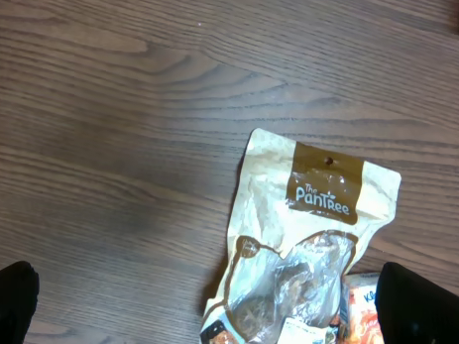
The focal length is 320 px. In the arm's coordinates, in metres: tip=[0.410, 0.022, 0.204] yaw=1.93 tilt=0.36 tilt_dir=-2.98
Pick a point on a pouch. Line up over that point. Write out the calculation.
Pouch: at (310, 234)
Going straight down, the gripper lands at: (184, 179)
Error right in the picture ≈ 0.114 m
Error up in the picture ≈ -0.047 m
Picture right, in the arm's axes = (cos(yaw), sin(yaw)) = (cos(1.93), sin(1.93)) = (-0.352, 0.936)
Picture up, in the arm's axes = (-sin(yaw), cos(yaw)) = (-0.936, -0.352)
Move = error right × picture right + error up × picture up = 0.114 × (-0.352, 0.936) + (-0.047) × (-0.936, -0.352) = (0.004, 0.123) m
Target = tip + move = (0.410, 0.022) + (0.004, 0.123) = (0.414, 0.145) m
Length of the move = √(0.004² + 0.123²) = 0.123 m
Already lined up (within 0.02 m)? 0.123 ≥ 0.02, so no
